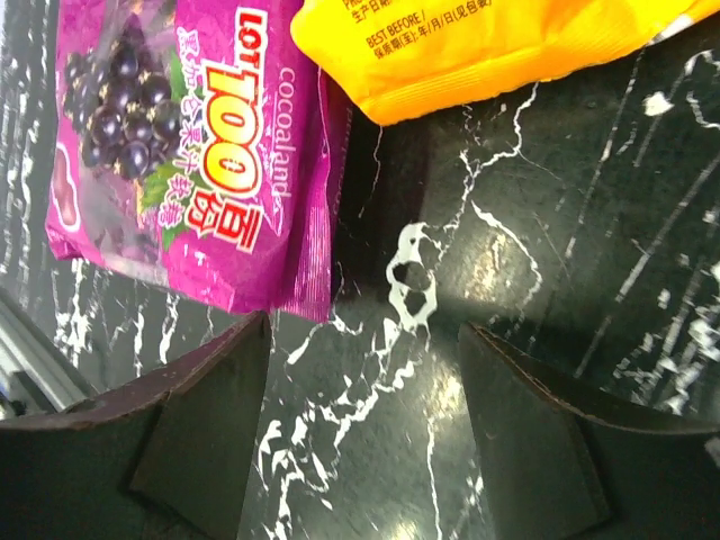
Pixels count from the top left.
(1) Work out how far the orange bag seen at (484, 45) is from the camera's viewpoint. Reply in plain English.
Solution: Estimated at 117 mm.
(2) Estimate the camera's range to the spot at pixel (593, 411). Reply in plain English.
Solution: The camera is 75 mm from the spot at pixel (593, 411).
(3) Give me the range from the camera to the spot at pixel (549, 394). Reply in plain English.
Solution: Roughly 85 mm from the viewpoint.
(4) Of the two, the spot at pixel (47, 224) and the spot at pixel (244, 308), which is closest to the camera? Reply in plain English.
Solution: The spot at pixel (244, 308), it seems.
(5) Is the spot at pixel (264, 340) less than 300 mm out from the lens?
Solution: Yes
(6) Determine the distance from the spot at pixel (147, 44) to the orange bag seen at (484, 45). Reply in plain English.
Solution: Close to 125 mm.
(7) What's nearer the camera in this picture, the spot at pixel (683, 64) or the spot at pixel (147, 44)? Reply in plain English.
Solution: The spot at pixel (683, 64) is closer.
